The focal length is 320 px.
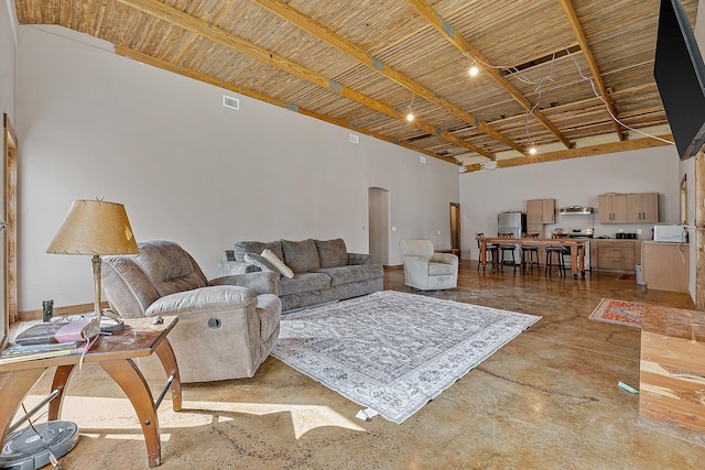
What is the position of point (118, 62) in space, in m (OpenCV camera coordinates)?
(-3.22, -2.38, 4.37)

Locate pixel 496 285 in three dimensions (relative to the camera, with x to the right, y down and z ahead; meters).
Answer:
(2.68, 0.94, 5.91)

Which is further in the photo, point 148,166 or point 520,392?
point 148,166

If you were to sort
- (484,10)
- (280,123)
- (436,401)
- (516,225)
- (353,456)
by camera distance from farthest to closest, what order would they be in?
(516,225)
(280,123)
(484,10)
(436,401)
(353,456)

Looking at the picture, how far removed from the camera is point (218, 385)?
88.0 inches

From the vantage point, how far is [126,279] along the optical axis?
203 cm

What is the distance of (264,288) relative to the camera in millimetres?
3145

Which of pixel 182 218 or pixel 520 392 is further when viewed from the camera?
pixel 182 218

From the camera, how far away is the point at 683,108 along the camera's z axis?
1.88 meters

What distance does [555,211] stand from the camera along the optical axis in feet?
29.8

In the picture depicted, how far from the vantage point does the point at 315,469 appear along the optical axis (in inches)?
55.7

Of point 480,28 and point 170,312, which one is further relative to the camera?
point 480,28

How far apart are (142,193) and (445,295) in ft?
15.7

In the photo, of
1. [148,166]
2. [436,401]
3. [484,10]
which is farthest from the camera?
[148,166]

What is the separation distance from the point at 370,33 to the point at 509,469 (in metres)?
4.60

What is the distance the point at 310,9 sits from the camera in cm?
366

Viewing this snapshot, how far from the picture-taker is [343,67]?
4.97 m

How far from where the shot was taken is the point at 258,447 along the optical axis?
1.57 m

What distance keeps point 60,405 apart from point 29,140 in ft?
12.2

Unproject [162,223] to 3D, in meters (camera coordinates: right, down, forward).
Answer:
(-2.79, -0.16, 4.67)

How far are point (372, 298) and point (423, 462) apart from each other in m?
3.35

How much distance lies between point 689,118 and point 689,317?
1265 millimetres

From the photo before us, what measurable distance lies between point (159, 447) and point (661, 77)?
3682 millimetres
